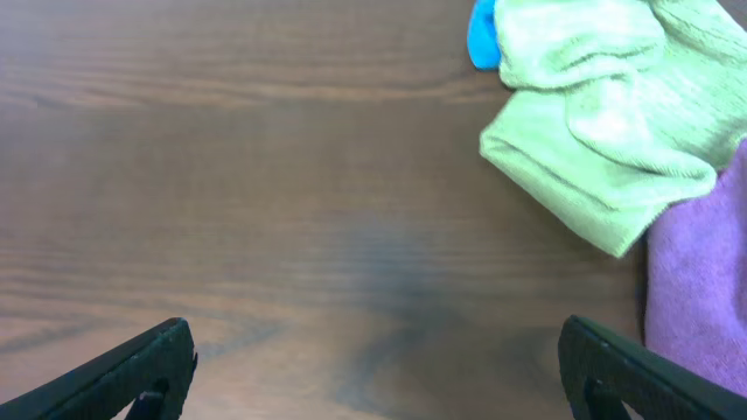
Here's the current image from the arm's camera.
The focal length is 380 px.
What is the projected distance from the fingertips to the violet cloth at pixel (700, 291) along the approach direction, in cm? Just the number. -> 8.6
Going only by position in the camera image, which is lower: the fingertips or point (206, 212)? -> the fingertips
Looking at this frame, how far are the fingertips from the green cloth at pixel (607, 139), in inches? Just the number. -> 9.2
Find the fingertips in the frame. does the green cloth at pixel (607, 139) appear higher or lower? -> higher
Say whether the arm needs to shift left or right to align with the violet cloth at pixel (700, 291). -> right
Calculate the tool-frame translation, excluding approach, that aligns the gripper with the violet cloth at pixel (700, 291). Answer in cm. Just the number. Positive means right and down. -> (16.9, 4.7)
